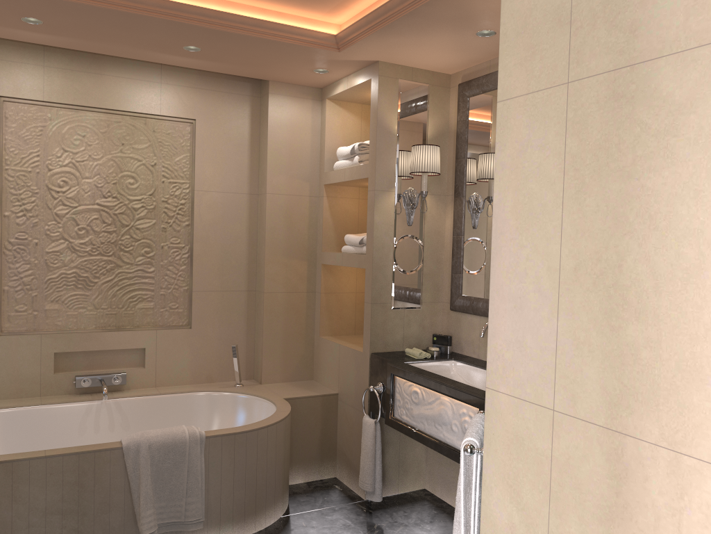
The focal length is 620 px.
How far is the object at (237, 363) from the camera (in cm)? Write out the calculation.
Endpoints: (234, 344), (239, 386)
Actual size ≈ 26.8 cm
Size in pixels = √((239 - 234)² + (386 - 344)²) = 42 px
Distance = focal length × actual size / size in pixels = 620 × 26.8 / 42 = 395.6 cm
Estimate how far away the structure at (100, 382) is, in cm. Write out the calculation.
Endpoints: (75, 387), (125, 383)
Actual size ≈ 29.4 cm
Size in pixels = √((125 - 75)² + (387 - 383)²) = 50 px
Distance = focal length × actual size / size in pixels = 620 × 29.4 / 50 = 364.6 cm
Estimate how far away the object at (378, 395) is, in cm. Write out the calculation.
Endpoints: (380, 382), (377, 420)
Actual size ≈ 21.1 cm
Size in pixels = √((380 - 377)² + (420 - 382)²) = 38 px
Distance = focal length × actual size / size in pixels = 620 × 21.1 / 38 = 344.3 cm
